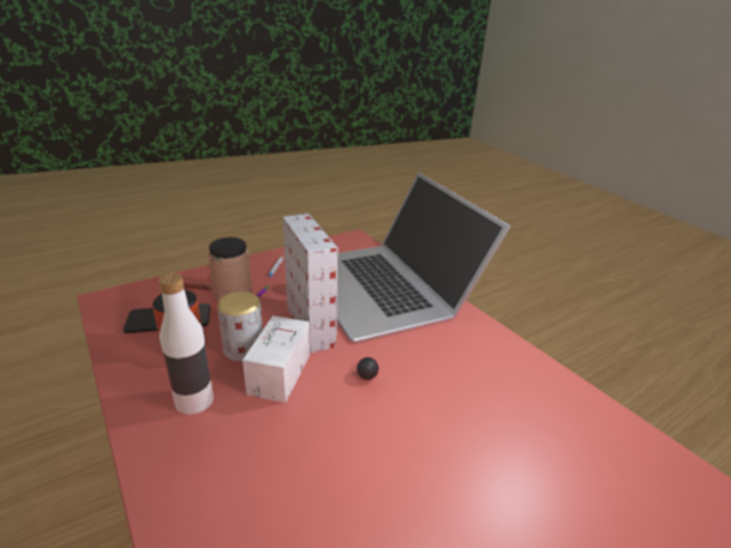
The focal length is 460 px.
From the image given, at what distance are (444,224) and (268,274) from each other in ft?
1.429

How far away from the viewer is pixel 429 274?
42.00 inches

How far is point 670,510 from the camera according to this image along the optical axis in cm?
62.0

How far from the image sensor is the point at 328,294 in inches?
32.16

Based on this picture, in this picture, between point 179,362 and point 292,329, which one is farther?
point 292,329

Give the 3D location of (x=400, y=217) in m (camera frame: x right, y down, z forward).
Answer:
(0.090, -0.147, 1.207)

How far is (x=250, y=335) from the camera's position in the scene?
0.810 m

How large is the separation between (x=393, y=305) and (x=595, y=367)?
4.171 ft

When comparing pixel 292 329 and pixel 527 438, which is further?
pixel 292 329

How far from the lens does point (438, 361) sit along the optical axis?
0.862m

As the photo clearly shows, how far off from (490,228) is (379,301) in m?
0.278

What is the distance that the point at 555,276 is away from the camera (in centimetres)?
251.9

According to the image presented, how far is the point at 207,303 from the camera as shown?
97.8 centimetres

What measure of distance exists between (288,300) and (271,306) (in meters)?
0.057

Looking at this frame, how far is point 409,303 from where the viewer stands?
1.004 metres

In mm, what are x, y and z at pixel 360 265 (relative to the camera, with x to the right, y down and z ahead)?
(-12, -21, 1147)

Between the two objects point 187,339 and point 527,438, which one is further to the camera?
point 527,438
